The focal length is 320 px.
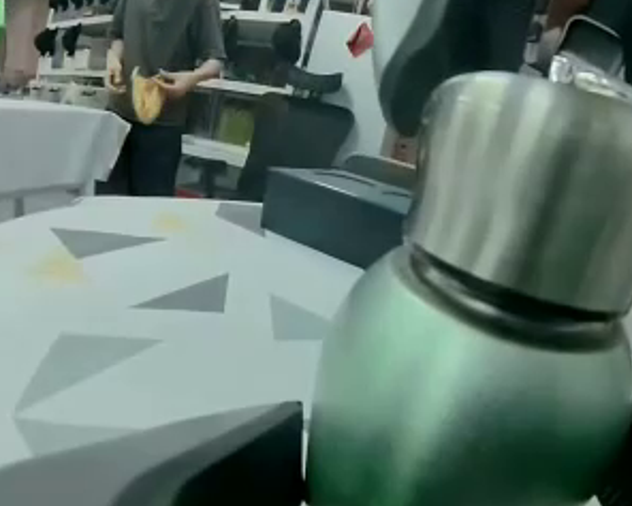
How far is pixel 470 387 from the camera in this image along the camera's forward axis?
71mm

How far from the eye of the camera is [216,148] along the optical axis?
216.4 centimetres

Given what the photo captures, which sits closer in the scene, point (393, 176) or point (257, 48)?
point (393, 176)

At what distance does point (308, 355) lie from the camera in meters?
0.188

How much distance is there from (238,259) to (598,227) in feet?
0.922

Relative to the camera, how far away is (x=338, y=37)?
5.334 feet

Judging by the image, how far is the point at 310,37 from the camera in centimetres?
167.8

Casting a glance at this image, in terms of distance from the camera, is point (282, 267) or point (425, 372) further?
point (282, 267)

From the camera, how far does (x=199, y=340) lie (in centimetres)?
18.9

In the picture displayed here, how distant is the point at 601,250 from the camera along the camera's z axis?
0.162 ft

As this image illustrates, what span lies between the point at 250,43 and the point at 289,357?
2604 millimetres

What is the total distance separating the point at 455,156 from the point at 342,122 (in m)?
1.729

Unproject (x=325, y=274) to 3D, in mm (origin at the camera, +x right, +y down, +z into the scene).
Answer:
(8, 19, 299)

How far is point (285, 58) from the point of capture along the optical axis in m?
1.688

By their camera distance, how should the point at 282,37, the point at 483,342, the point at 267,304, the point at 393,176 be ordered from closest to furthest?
the point at 483,342 < the point at 267,304 < the point at 393,176 < the point at 282,37

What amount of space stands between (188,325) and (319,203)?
0.183m

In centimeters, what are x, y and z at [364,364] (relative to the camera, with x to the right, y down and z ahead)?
(1.2, 3.2, 9.0)

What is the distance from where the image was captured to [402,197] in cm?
36.2

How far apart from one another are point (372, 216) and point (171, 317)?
186 millimetres

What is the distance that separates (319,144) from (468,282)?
169.2cm

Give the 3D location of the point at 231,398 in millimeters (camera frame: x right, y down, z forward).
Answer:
(-42, 66, 153)

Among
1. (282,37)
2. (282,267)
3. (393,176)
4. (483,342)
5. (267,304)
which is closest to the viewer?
(483,342)

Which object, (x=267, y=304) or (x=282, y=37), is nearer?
(x=267, y=304)
